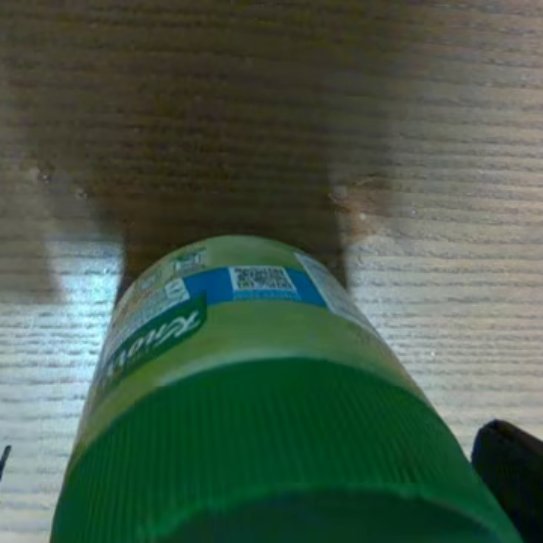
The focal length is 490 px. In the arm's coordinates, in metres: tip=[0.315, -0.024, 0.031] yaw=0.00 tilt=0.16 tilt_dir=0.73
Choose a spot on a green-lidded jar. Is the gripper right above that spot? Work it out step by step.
Green-lidded jar: pixel (266, 436)
Spot straight below the gripper: (212, 338)
Error right in the picture ≈ 0.001 m
Error up in the picture ≈ 0.027 m, after correcting for the viewing angle (in raw pixels, the point is below the landing spot)
Picture right, in the arm's axes = (cos(yaw), sin(yaw)) = (cos(0.00), sin(0.00)) = (1.000, 0.000)
Picture up, in the arm's axes = (-sin(yaw), cos(yaw)) = (0.000, 1.000)
Move = error right × picture right + error up × picture up = 0.001 × (1.000, 0.000) + 0.027 × (0.000, 1.000) = (0.001, 0.027) m
New position = tip + move = (0.315, -0.024) + (0.001, 0.027) = (0.316, 0.003) m
Length of the move = √(0.001² + 0.027²) = 0.027 m
Lined up (within 0.02 m)? 0.027 ≥ 0.02, so no
